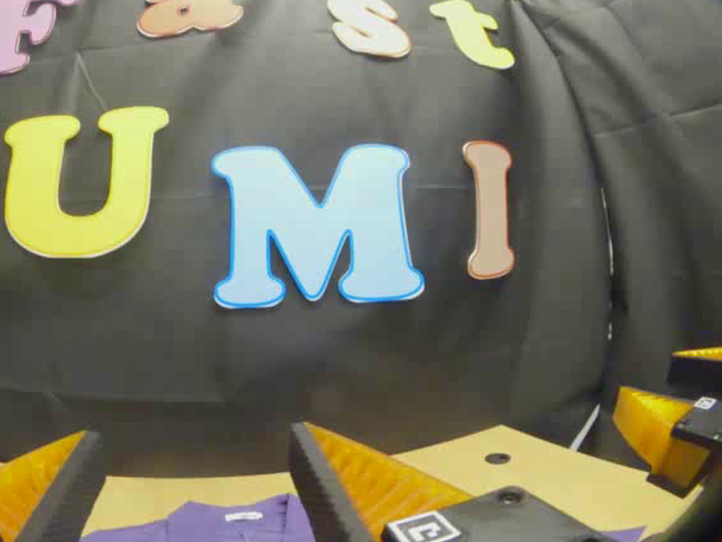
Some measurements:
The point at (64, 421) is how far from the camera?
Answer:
approx. 54.1 cm
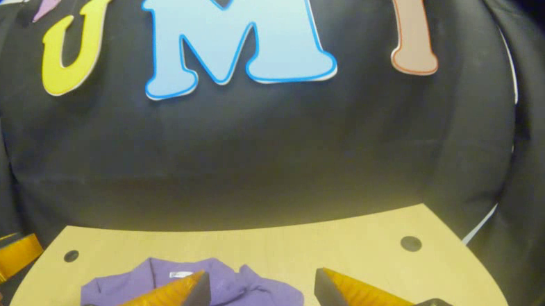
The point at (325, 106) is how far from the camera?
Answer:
approx. 39.2 cm
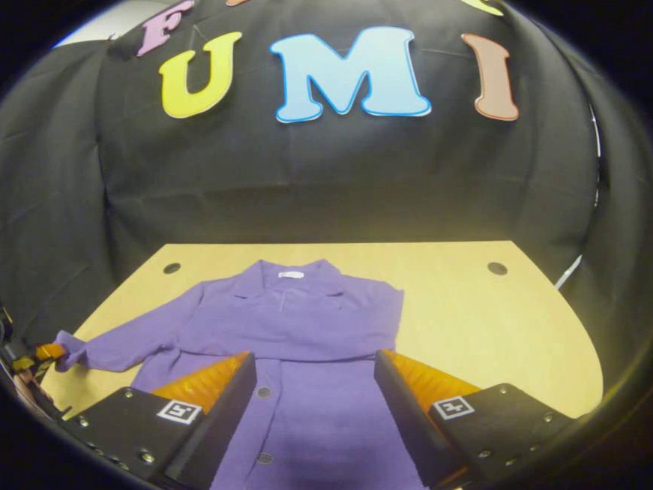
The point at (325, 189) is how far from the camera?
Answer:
approx. 56.2 cm
